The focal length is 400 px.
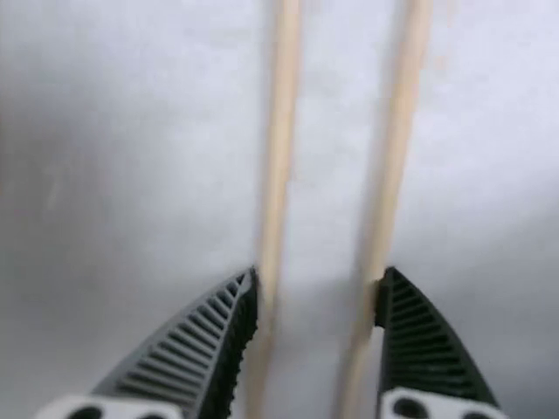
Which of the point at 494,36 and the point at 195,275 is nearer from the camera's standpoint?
the point at 494,36

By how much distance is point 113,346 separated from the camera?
14.3 cm

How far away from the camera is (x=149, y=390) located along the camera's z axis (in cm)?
8.5

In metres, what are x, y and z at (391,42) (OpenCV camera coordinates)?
(0.029, -0.039, 0.095)

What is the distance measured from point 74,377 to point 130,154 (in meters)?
0.10

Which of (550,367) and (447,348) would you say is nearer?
(447,348)

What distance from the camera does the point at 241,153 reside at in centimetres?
10.8

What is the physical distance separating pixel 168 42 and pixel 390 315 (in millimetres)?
86

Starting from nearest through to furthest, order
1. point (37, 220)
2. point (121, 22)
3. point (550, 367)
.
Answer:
point (121, 22) < point (37, 220) < point (550, 367)

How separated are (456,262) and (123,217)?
0.10 m

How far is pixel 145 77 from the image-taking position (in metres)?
0.09

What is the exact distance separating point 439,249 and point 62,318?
127 millimetres

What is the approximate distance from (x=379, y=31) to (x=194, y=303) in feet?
0.27

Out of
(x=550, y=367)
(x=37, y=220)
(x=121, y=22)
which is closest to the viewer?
(x=121, y=22)

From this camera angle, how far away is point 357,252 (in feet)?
0.42

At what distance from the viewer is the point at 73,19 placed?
86 millimetres

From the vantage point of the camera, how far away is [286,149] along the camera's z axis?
108 mm

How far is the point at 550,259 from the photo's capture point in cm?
12.4

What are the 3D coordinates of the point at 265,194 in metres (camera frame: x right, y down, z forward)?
(-0.002, -0.003, 0.116)

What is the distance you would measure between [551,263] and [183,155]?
117 millimetres

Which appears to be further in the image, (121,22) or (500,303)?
(500,303)

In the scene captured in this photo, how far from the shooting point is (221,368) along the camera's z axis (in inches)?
3.73

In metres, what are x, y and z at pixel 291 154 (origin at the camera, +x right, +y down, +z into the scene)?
(0.006, -0.014, 0.111)
